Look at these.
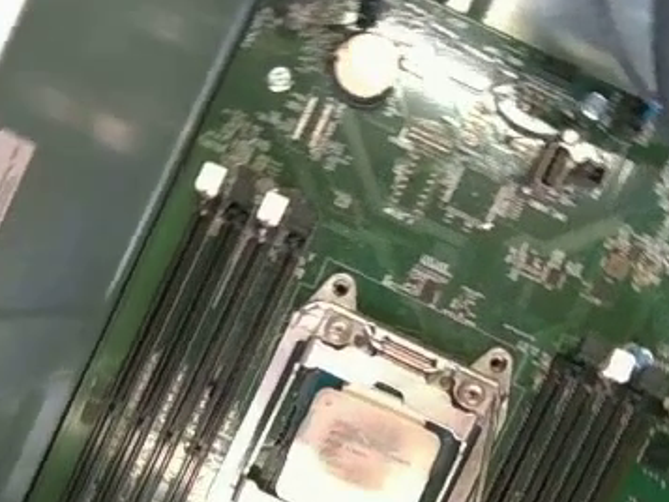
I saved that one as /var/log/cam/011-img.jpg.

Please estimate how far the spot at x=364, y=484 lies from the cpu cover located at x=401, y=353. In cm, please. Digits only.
4.3
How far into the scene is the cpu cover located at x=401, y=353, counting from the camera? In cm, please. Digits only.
23.2
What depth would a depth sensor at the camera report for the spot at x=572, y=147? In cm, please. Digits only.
23.4
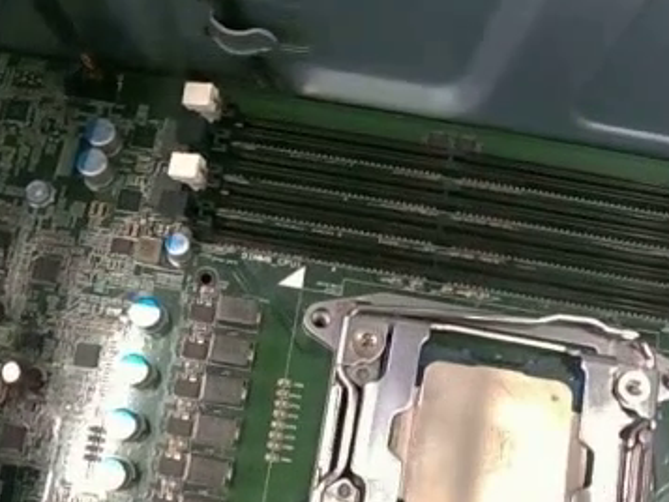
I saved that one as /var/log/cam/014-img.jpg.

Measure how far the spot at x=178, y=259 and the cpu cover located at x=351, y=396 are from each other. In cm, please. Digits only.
5.7
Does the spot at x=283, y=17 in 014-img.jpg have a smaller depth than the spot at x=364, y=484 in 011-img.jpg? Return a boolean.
True
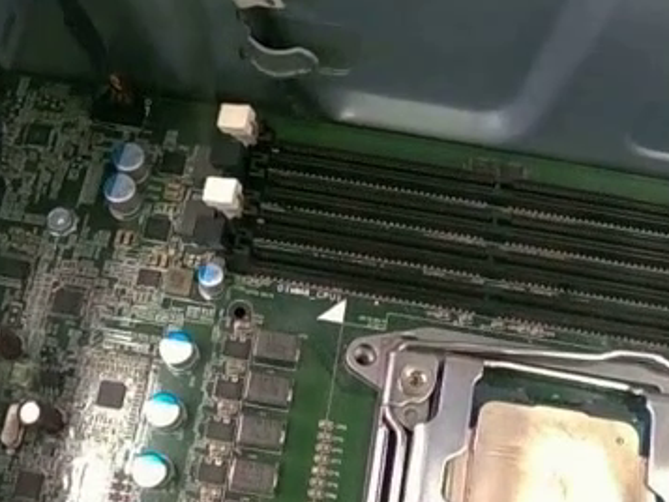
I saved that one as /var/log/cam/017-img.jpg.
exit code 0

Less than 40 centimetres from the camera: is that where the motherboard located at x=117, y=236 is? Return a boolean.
True
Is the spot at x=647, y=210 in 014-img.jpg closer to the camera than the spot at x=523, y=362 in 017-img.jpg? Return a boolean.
False
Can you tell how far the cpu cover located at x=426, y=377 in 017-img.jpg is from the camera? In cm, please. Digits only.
17.5
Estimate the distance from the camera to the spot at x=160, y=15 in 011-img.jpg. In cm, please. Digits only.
17.1
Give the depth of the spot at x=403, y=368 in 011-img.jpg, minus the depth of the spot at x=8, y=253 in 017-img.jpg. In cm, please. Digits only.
4.7
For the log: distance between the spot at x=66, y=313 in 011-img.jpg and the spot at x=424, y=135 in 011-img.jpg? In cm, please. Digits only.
12.3
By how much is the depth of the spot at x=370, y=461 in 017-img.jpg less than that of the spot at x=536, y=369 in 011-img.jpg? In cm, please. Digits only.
6.9
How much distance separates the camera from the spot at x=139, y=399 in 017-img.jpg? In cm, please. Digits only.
17.4
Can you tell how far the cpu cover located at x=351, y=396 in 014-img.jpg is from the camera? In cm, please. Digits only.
18.7
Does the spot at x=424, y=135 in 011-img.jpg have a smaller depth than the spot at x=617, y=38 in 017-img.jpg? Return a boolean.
False
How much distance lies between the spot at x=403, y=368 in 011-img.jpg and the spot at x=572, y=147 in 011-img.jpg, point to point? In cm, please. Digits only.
8.5
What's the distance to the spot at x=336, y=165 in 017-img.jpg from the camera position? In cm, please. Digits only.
19.6
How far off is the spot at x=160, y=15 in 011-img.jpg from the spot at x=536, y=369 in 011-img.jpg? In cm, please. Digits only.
15.5
